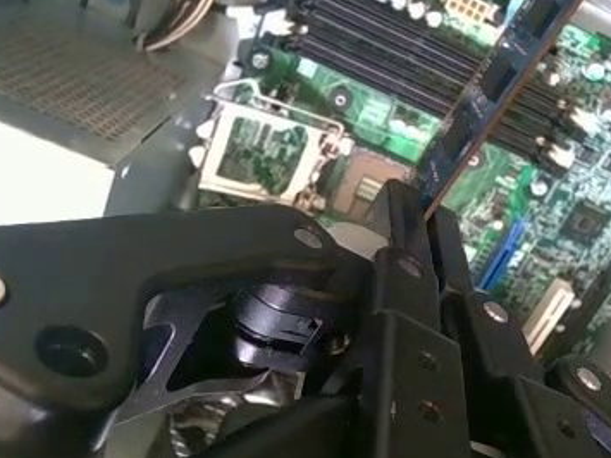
How far apart, point to point, are the surface at (107, 346) and the surface at (160, 338)? Tell me briefly.
The distance is about 23 mm.

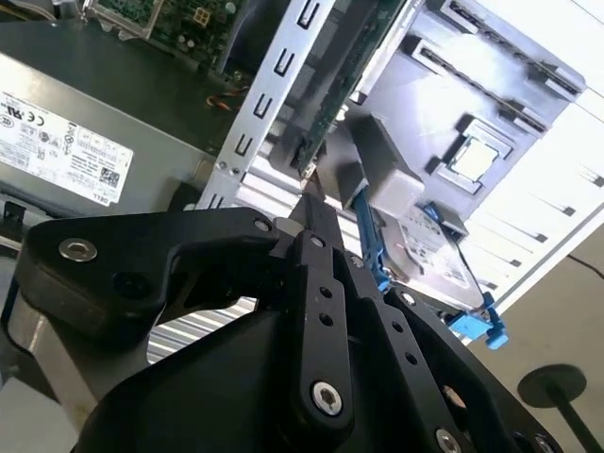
How far apart, point to point, are the surface at (159, 113) and the surface at (456, 48)? Tell me briefly.
The distance is about 245 mm.

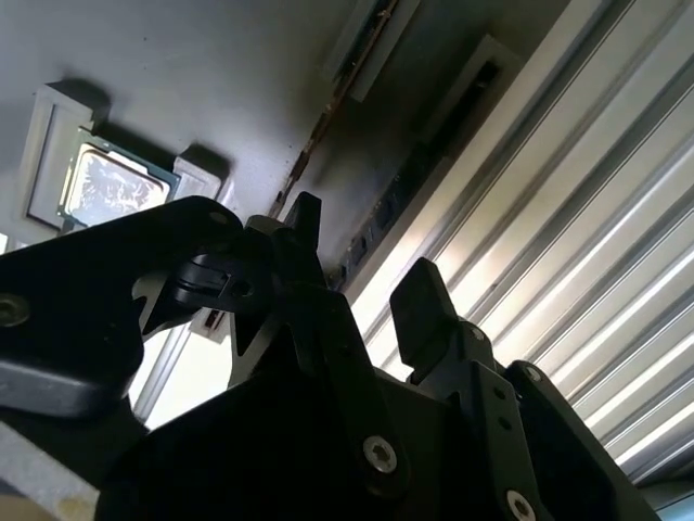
How far apart, point to point, are the surface at (97, 73) and the surface at (36, 151)? Tell me briefly.
The distance is about 35 mm.

